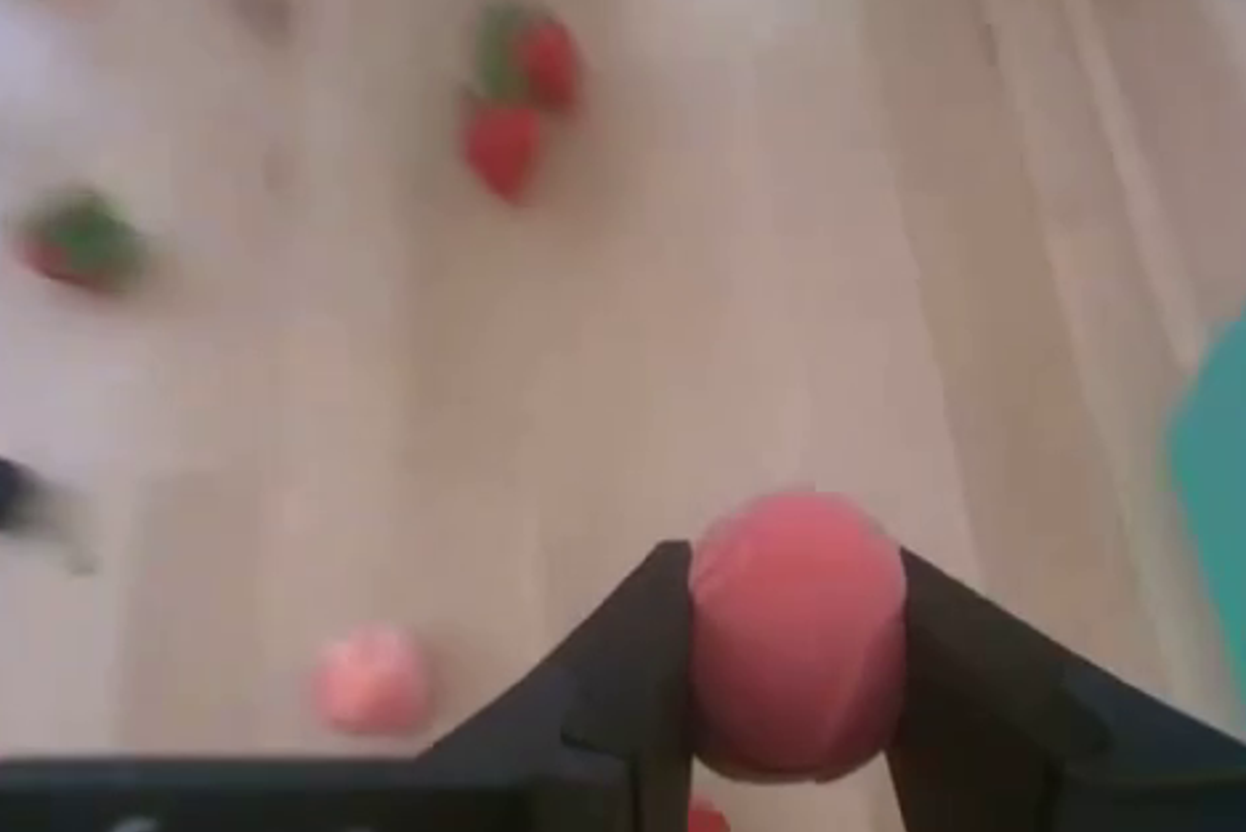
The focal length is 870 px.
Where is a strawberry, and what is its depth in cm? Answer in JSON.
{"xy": [503, 126], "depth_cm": 31.5}
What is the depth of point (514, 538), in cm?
28.6
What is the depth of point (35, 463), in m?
0.304
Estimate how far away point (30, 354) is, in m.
0.321
